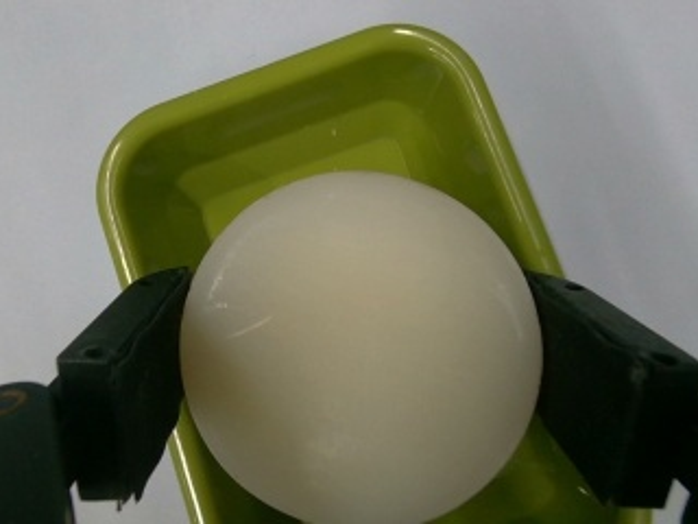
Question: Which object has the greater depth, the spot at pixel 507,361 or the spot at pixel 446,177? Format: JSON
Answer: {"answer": "spot at pixel 446,177"}

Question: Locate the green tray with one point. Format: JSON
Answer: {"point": [171, 173]}

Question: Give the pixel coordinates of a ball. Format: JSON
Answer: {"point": [363, 350]}

